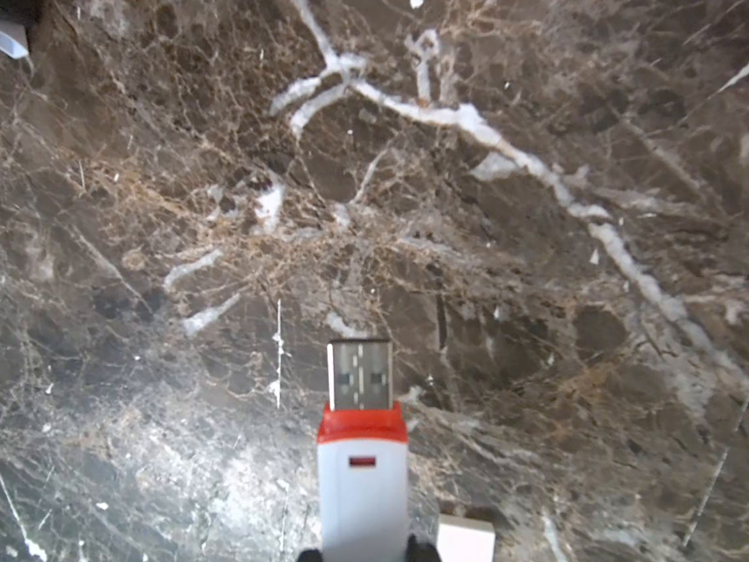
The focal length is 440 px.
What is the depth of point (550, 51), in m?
0.139
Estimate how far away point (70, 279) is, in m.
0.162
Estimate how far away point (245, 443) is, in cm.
15.7
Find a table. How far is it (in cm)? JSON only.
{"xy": [697, 267], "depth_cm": 13.6}
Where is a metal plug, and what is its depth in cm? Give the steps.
Pixel: (360, 373)
Edges: (329, 375), (391, 373)
Span in pixels = √((391 − 329)² + (375 − 373)²) = 62 px
True span ≈ 1.2 cm
Depth = focal length × true span ÷ span in pixels = 440 × 1.2 ÷ 62 = 8.5 cm
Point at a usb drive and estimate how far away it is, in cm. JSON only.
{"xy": [361, 479], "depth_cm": 8.5}
